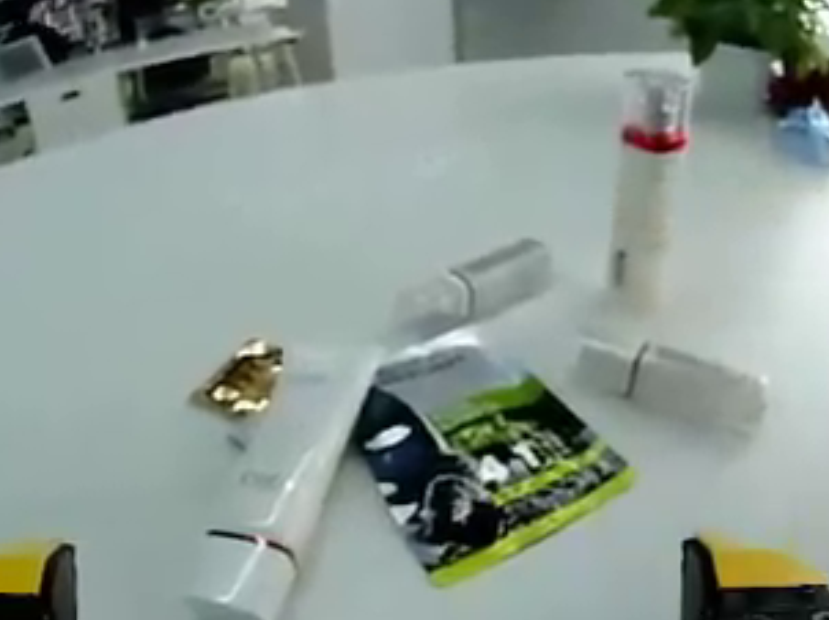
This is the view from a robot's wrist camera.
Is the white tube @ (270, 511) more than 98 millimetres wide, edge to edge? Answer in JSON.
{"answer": false}
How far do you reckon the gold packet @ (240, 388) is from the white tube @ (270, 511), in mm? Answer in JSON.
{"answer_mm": 127}
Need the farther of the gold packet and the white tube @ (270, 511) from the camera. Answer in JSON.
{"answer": "gold packet"}
